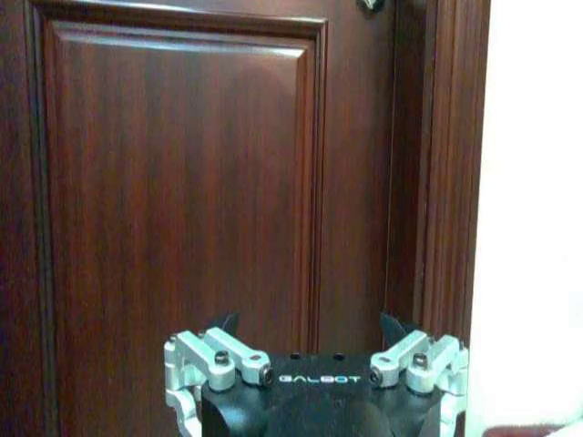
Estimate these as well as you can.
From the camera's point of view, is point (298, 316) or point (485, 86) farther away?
Point (298, 316) is farther.
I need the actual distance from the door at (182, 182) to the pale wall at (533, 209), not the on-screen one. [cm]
52.1 centimeters or so.
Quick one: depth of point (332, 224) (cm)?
I'd say 49.2 centimeters.
